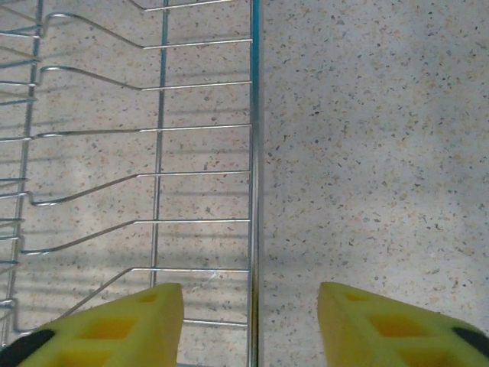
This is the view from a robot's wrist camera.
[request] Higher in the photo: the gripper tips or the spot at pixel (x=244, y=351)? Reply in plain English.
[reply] In the photo, the gripper tips appear higher than the spot at pixel (x=244, y=351).
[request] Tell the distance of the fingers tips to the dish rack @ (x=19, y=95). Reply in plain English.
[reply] 11.4 inches.
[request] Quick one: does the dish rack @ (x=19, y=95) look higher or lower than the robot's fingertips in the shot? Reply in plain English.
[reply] In the shot, the dish rack @ (x=19, y=95) appears higher than the robot's fingertips.
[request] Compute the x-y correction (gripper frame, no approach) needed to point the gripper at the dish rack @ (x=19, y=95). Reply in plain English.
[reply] Move the gripper 8.0 inches left and 1.1 inches up.
